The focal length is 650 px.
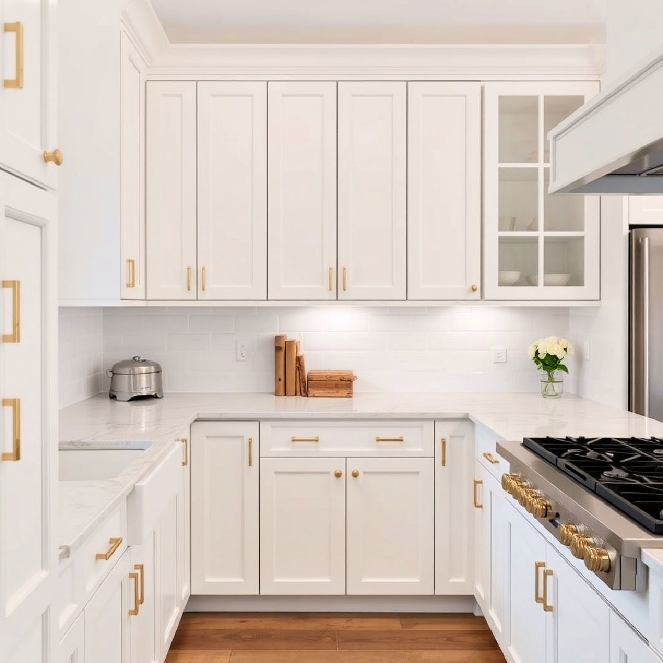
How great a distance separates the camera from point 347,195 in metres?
2.96

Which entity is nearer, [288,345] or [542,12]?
[542,12]

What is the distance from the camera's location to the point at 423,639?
268cm

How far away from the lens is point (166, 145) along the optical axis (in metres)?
2.95

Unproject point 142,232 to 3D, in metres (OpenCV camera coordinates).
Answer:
(-0.85, -0.44, 2.90)

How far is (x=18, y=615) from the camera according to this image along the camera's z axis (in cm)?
98

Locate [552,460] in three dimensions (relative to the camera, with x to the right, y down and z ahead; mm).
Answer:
(618, 361, 1803)

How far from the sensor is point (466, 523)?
2.80m

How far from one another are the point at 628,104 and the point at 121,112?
6.56ft

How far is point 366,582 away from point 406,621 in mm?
248

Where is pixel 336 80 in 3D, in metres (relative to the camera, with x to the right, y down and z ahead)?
(0.02, -1.14, 2.95)

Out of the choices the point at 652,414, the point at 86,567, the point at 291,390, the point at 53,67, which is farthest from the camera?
the point at 291,390

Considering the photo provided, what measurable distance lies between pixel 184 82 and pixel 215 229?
681mm

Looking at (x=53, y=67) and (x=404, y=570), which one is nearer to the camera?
(x=53, y=67)

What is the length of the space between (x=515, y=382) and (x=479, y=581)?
3.50ft

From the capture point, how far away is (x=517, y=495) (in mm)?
1772

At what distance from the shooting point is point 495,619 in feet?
7.95

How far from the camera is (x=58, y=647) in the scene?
3.92 feet

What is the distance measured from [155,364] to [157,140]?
1.05 meters

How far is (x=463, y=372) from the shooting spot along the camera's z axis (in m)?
3.37

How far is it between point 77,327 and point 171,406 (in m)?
0.58

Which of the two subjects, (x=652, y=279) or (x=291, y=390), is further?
(x=291, y=390)

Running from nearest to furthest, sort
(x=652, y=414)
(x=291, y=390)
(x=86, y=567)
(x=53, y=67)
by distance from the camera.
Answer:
(x=53, y=67) < (x=86, y=567) < (x=652, y=414) < (x=291, y=390)
